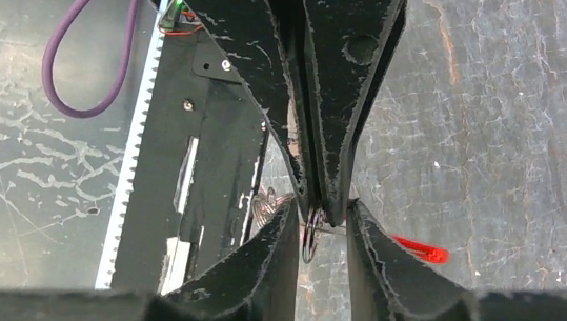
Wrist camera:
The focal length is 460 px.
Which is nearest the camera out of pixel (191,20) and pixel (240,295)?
Pixel (240,295).
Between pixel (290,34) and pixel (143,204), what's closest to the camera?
Pixel (290,34).
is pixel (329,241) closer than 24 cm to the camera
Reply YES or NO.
NO.
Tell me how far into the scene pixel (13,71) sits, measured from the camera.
46.6 cm.
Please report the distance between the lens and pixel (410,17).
43.1 cm.
